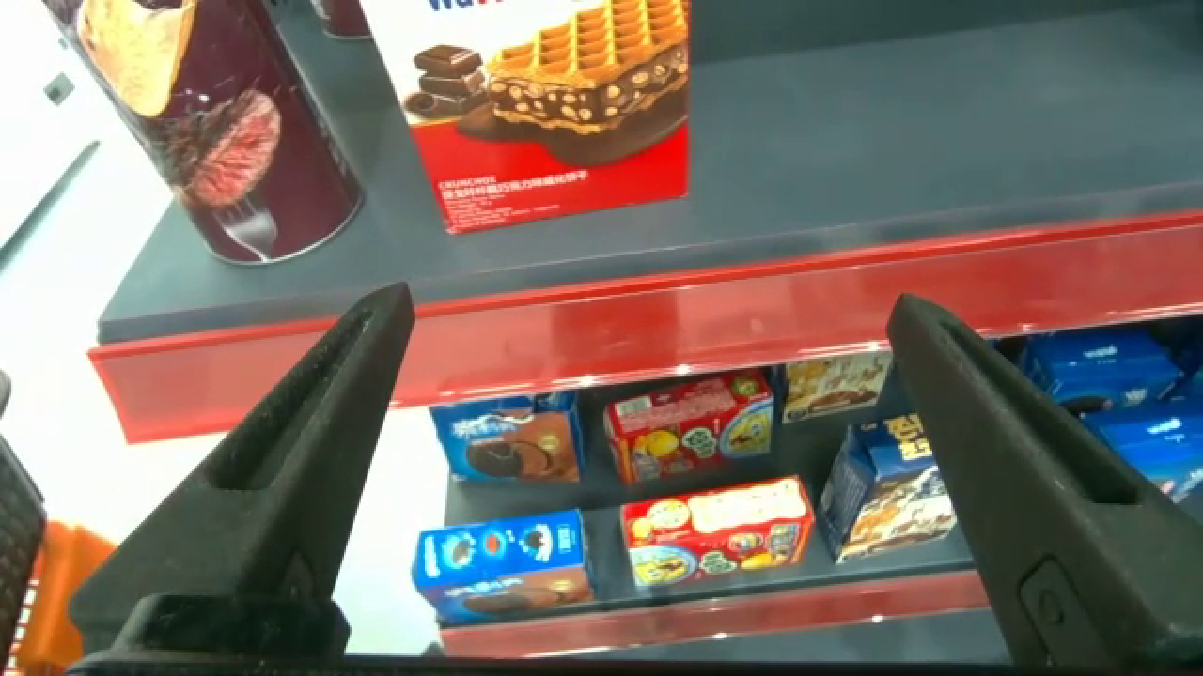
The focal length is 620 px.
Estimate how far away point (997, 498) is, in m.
0.089
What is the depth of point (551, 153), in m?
0.206
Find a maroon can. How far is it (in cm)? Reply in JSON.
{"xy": [190, 62], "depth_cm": 17.6}
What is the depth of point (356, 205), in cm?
24.3
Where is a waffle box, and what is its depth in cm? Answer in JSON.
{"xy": [540, 83], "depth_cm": 18.8}
